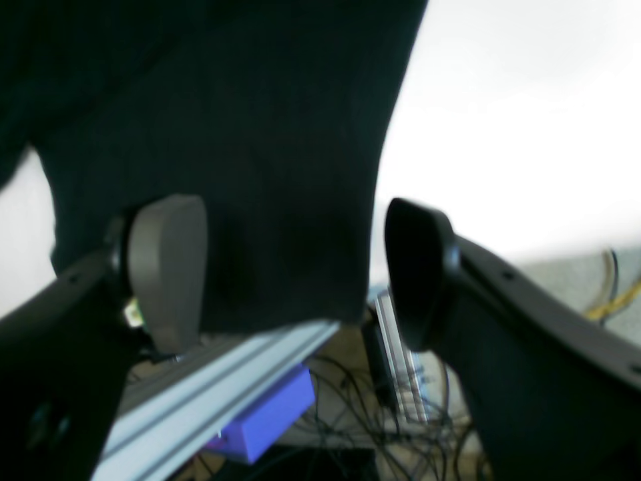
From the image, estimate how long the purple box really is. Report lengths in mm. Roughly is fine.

120mm

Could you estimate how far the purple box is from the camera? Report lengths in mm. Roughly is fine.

349mm

